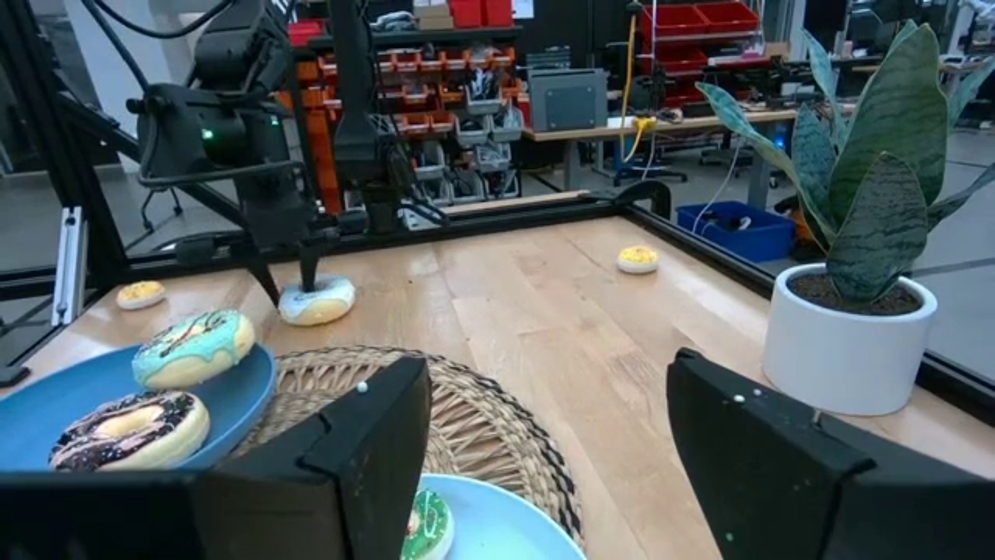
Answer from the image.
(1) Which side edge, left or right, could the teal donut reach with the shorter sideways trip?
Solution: left
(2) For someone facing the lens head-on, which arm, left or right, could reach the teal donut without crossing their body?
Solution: right
